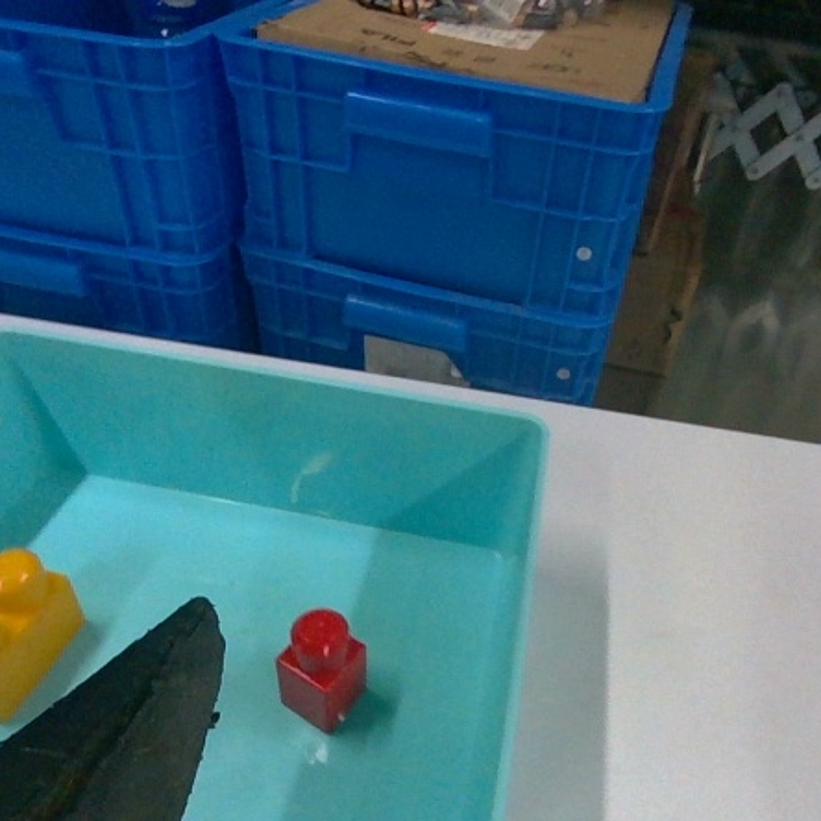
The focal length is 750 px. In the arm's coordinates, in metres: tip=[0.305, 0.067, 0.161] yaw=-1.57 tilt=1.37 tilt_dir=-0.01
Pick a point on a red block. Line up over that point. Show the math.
Red block: at (322, 664)
Where the gripper would land: below the image
Error right in the image: about -0.056 m
Error up in the image: about 0.123 m
Image right, in the arm's axes = (cos(yaw), sin(yaw)) = (cos(-1.57), sin(-1.57)) = (0.001, -1.000)
Image up, in the arm's axes = (-sin(yaw), cos(yaw)) = (1.000, 0.001)
Move = error right * image right + error up * image up = -0.056 * (0.001, -1.000) + 0.123 * (1.000, 0.001) = (0.123, 0.056) m
Target = tip + move = (0.305, 0.067) + (0.123, 0.056) = (0.428, 0.123) m
Length of the move = sqrt(0.123^2 + 0.056^2) = 0.135 m
Lined up before the move (within 0.02 m)? 0.135 >= 0.02, so no
